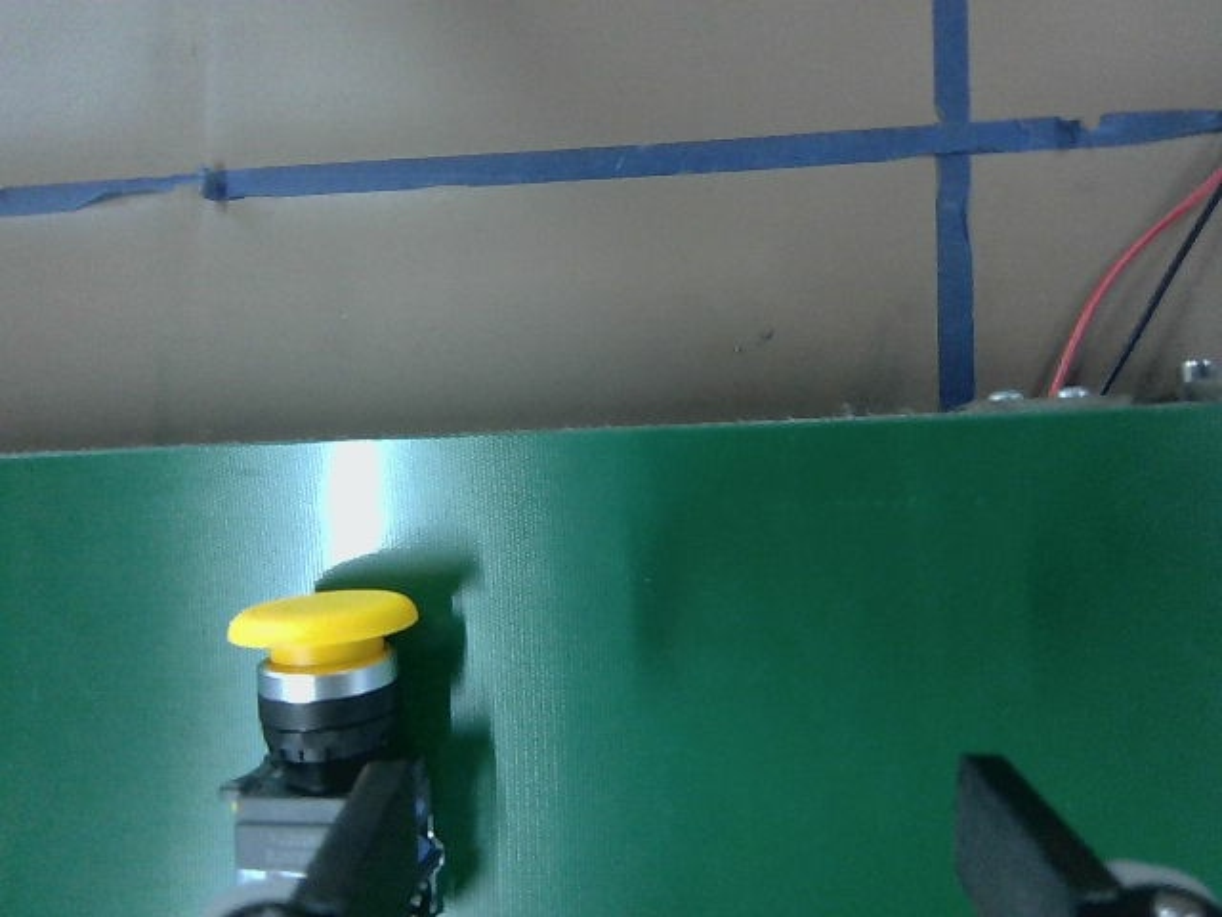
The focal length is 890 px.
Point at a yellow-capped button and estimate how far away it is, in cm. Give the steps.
Location: (333, 631)
Opposite edges: (230, 640), (412, 623)
Size in pixels = √((412 − 230)² + (640 − 623)²) = 183 px
Actual size ≈ 4.1 cm
Distance = focal length × actual size / size in pixels = 890 × 4.1 / 183 = 19.9 cm
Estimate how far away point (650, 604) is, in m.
0.203
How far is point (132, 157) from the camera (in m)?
0.304
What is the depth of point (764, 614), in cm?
20.0
